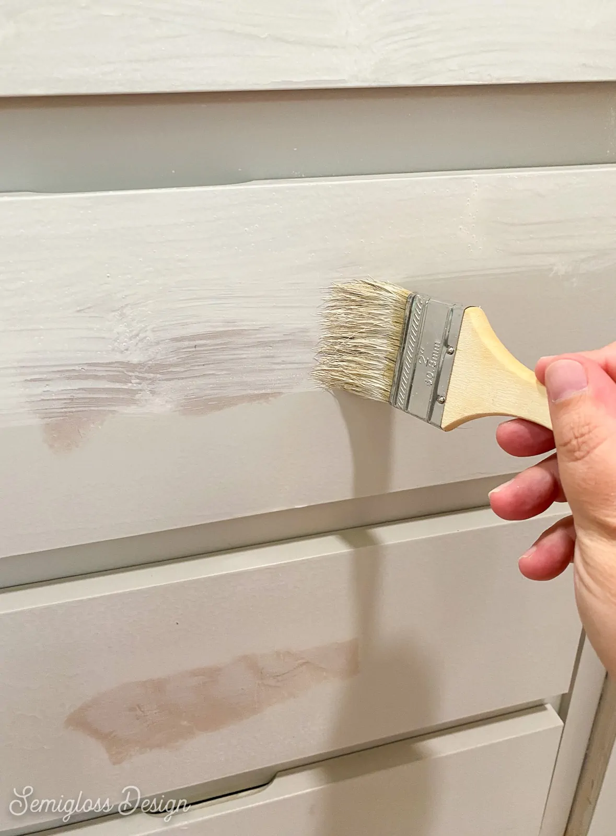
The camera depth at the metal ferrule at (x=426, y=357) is 16.3 inches.
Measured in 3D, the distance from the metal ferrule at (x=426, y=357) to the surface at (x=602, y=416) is 3.2 inches.
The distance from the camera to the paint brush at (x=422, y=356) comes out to 16.4 inches.
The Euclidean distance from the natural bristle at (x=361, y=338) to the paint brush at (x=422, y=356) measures 1.3 inches.
